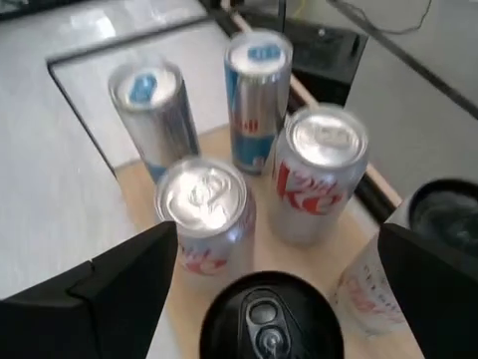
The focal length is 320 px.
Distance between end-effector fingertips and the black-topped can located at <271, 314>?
3 cm.
